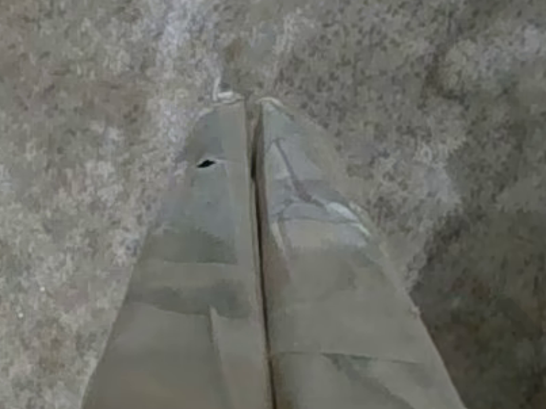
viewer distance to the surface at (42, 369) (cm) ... 54
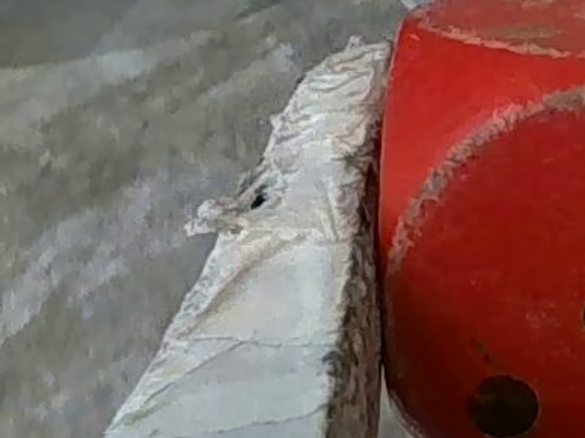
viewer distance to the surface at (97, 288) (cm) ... 94
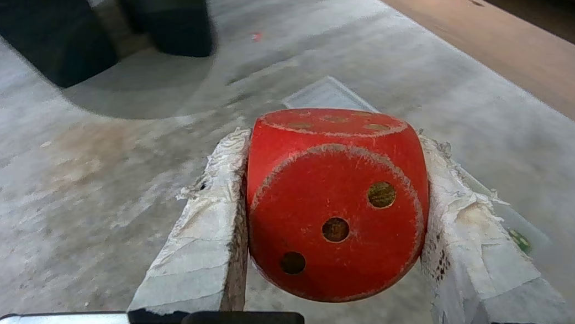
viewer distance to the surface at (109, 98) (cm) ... 120
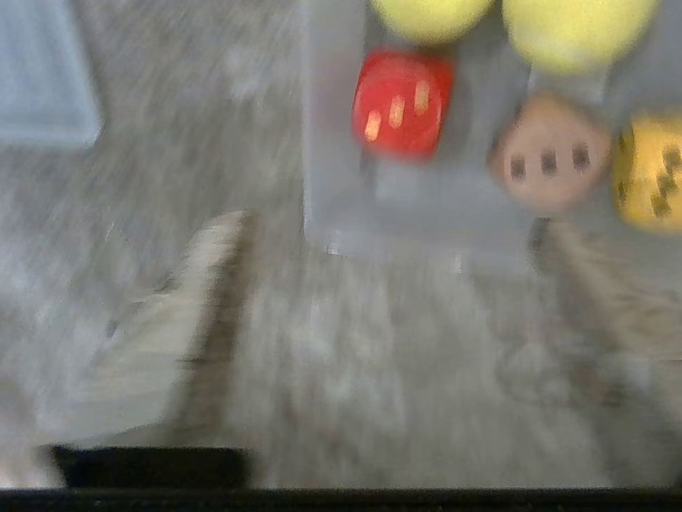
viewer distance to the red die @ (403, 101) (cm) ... 25
